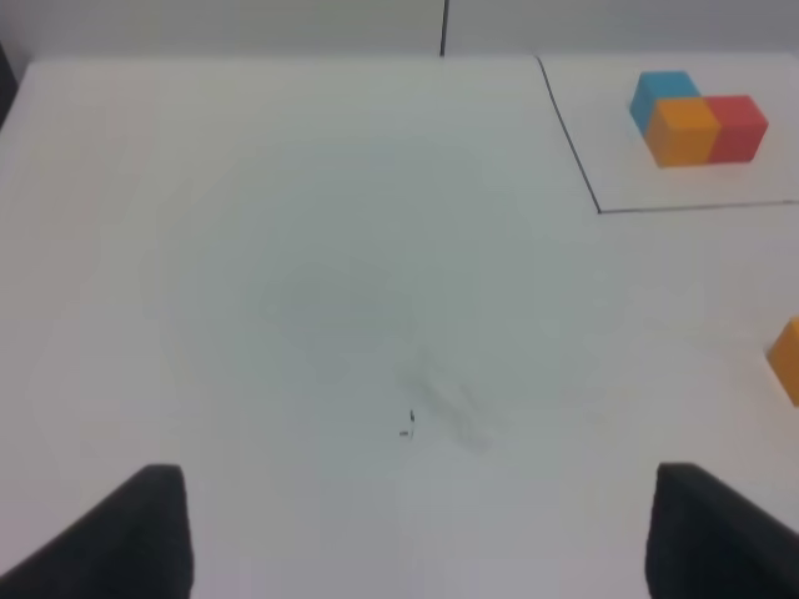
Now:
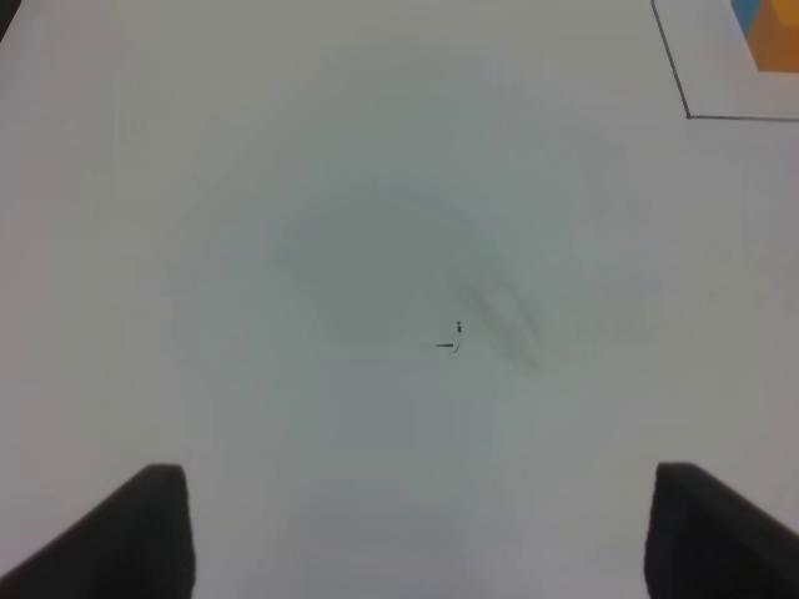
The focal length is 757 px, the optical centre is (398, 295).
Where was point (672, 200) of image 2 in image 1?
[591, 286]
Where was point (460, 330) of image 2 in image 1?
[413, 418]
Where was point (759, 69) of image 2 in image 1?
[659, 166]
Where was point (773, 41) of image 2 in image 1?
[667, 142]
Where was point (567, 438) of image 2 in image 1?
[516, 509]
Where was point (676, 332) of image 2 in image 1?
[605, 404]
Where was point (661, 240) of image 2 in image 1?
[584, 322]
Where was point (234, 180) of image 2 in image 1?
[197, 296]
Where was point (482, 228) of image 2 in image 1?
[426, 323]
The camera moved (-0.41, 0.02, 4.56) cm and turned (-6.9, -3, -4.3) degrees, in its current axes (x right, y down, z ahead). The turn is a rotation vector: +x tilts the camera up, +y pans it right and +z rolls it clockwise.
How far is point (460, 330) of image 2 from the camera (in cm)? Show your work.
Match in image 1: (413, 418)
Lens distortion: small
Without the rotation = (413, 418) rotated by (6.9, 3, 4.3) degrees = (447, 328)
Disparity in x = 447 - 460 = -13 px
Pixels from centre = 447 - 398 = 49 px
Depth = (focal length * move right - pixels from centre * move ahead) / disparity = (757 * (-0.41) - 49 * 4.56) / (-13) = (-310.37 - 223.44) / (-13) = -533.81 / (-13) = 41.1 cm
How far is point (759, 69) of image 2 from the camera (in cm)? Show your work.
Match in image 1: (659, 166)
Lens distortion: small
Without the rotation = (659, 166) rotated by (6.9, 3, 4.3) degrees = (725, 89)
Disparity in x = 725 - 759 = -34 px
Pixels from centre = 725 - 398 = 327 px
Depth = (focal length * move right - pixels from centre * move ahead) / disparity = (757 * (-0.41) - 327 * 4.56) / (-34) = (-310.37 - 1491.12) / (-34) = -1801.49 / (-34) = 53.0 cm
